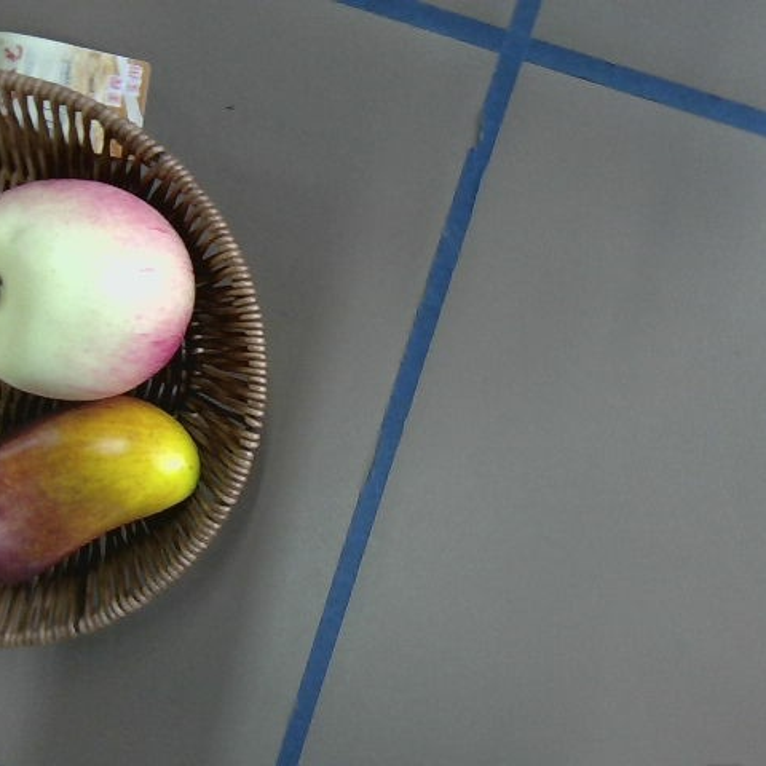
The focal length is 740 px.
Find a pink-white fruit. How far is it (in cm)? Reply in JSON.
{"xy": [69, 278], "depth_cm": 24.7}
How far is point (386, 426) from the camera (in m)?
0.336
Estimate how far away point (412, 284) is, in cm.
32.8
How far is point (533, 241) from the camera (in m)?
0.324
